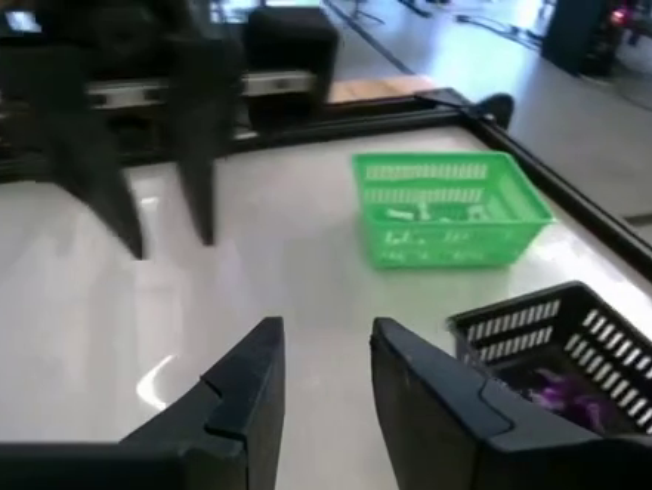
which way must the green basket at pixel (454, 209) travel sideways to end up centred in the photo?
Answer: left
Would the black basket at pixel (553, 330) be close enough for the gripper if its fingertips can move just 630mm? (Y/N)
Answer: Y
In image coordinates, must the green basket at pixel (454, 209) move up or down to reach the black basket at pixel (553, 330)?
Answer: down
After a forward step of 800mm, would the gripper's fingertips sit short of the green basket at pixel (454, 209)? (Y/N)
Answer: N
